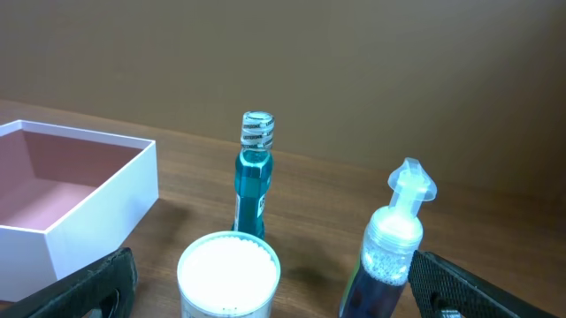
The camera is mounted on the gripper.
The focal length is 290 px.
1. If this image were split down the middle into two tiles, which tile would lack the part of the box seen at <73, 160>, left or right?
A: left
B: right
B
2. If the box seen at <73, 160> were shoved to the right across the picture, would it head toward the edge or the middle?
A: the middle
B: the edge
A
